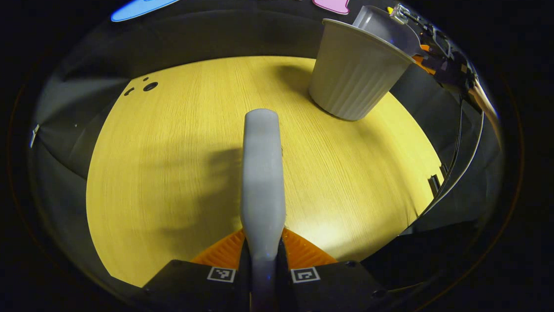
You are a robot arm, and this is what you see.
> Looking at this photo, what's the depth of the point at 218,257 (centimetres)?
8.1 centimetres
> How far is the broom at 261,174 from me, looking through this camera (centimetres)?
11.6 centimetres
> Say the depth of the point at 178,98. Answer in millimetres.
312 millimetres
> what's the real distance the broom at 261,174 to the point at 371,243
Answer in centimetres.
26.8 centimetres
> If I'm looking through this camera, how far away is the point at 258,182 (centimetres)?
11.3 centimetres
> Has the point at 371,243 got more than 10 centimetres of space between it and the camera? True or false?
True
